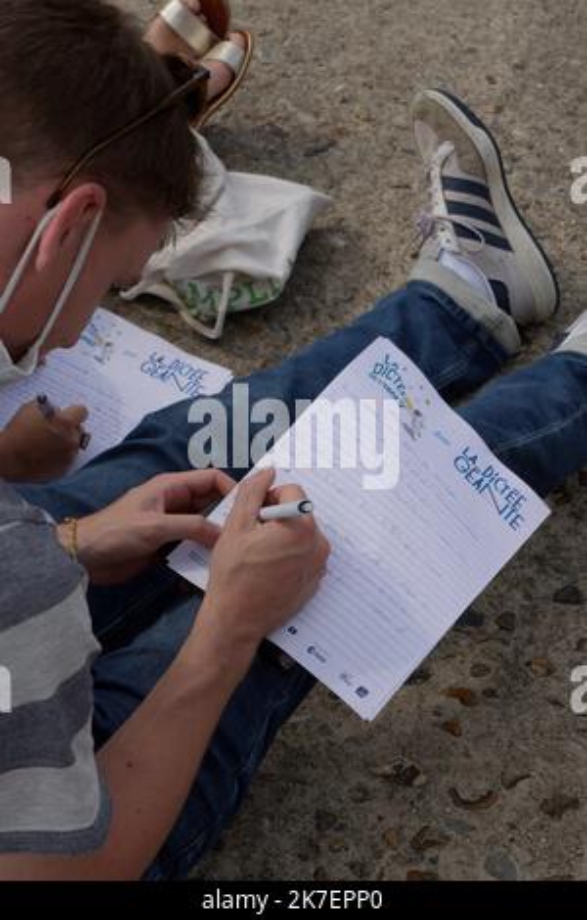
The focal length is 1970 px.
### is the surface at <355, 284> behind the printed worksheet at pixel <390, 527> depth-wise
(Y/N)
Y

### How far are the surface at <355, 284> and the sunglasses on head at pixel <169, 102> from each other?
About 2.2 ft

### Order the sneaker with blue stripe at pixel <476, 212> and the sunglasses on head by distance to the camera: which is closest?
The sunglasses on head

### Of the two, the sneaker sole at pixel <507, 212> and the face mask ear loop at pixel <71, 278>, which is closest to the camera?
The face mask ear loop

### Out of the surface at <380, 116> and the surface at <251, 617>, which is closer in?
The surface at <251, 617>

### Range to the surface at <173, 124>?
About 4.9 ft

